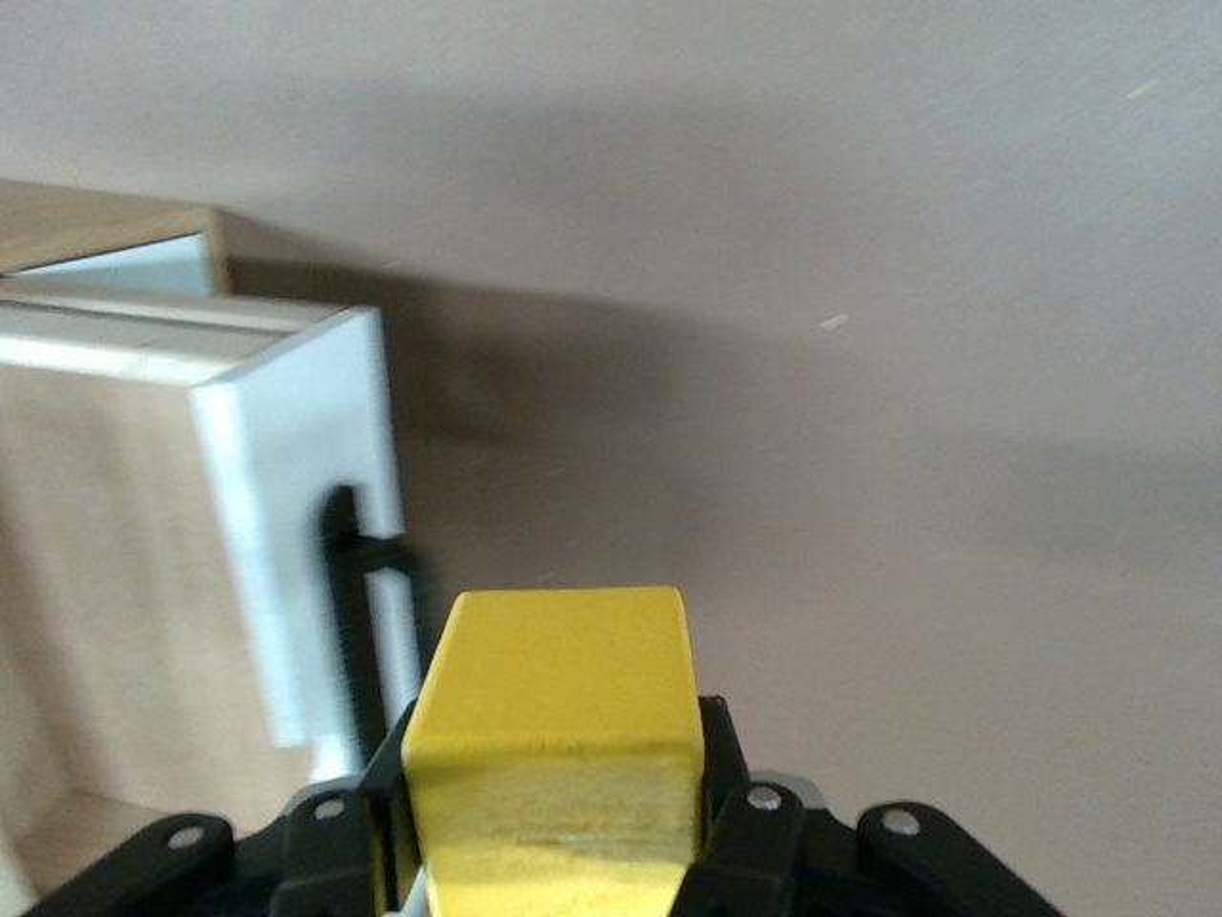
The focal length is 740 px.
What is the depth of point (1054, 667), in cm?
36.8
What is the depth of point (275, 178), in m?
0.365
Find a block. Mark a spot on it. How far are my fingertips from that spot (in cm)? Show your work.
Where the fingertips would meet: at (567, 730), depth ≈ 16.4 cm
Block: at (554, 744), depth ≈ 11.9 cm
Forward = object depth − fingertip depth = 11.9 − 16.4 = -4.5 cm
Right of the fingertips ≈ 0.1 cm
Down from the fingertips ≈ -1.4 cm
Straight-line distance = √(forward² + right² + down²) = √((-4.5)² + 0.1² + (-1.4)²) = 4.7 cm
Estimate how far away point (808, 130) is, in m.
0.295
